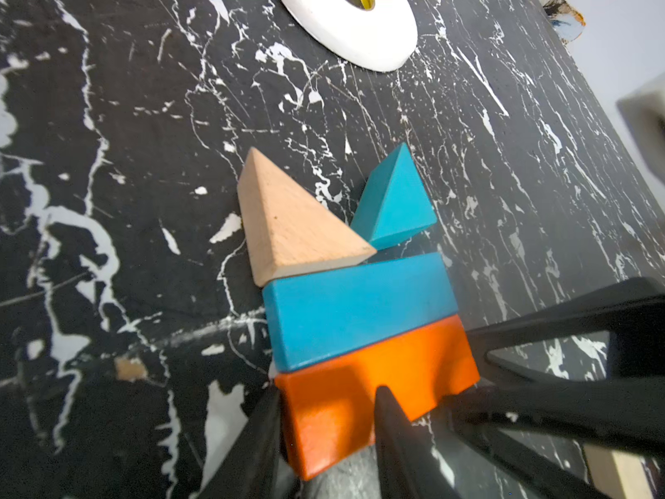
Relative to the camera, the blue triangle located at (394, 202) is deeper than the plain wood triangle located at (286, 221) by 0.025m.
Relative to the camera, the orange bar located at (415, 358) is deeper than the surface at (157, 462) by 0.031m.
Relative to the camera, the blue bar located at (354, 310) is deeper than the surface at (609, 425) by 0.037m.
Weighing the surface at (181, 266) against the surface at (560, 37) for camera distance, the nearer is the surface at (181, 266).
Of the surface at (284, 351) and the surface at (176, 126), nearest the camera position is the surface at (284, 351).
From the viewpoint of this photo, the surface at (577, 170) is 0.309m away.
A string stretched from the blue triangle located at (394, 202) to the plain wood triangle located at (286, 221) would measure 0.048m.
